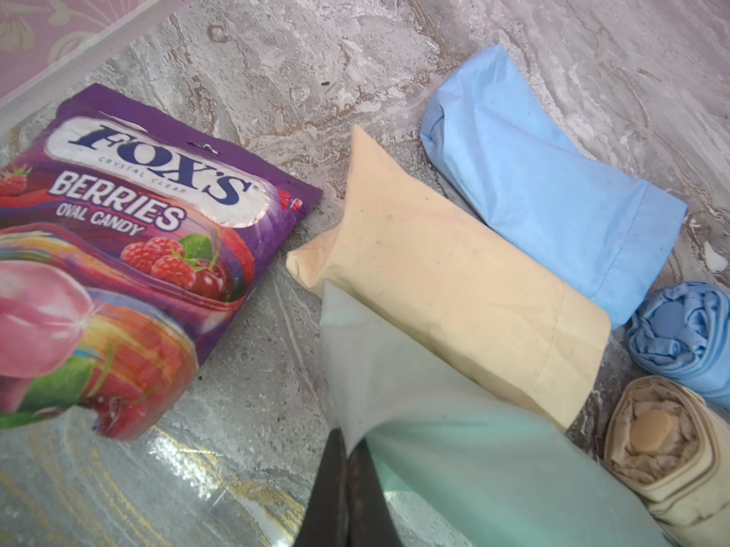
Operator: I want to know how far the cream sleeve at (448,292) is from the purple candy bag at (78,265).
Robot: about 144 mm
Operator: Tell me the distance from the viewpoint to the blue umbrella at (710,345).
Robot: about 164 mm
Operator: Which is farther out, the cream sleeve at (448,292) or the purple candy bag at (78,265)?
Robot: the cream sleeve
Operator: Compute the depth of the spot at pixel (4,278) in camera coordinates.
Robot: about 94 mm
